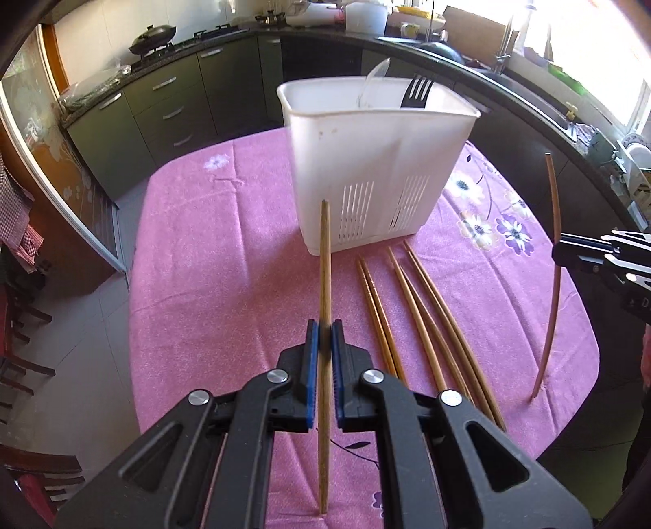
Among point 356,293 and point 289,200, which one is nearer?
point 356,293

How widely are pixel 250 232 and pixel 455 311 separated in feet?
0.77

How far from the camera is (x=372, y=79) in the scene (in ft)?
0.50

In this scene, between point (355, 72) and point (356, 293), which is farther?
point (355, 72)

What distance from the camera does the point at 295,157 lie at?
0.495 feet

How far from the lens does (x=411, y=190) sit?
0.644 ft

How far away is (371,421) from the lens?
0.07m

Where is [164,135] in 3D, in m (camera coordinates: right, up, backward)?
(-0.997, 0.825, -1.178)

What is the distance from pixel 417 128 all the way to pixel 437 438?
0.545 ft

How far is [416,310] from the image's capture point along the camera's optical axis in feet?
0.73

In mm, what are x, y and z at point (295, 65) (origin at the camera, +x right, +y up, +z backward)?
(-148, 1070, -1011)

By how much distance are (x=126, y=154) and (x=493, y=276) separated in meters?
1.77

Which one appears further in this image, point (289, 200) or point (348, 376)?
point (289, 200)

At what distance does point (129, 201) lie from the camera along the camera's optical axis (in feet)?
4.26

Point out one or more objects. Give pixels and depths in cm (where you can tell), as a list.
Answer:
- white slotted utensil holder [378,171]: 16.7 cm
- clear spoon [375,73]
- black fork [419,92]: 16.5 cm
- pink flowered tablecloth [212,260]: 25.4 cm
- wooden chopstick [324,252]: 14.5 cm

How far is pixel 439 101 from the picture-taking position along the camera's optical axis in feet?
0.55

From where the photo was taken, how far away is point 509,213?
0.30 m

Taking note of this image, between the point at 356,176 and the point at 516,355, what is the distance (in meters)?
0.25
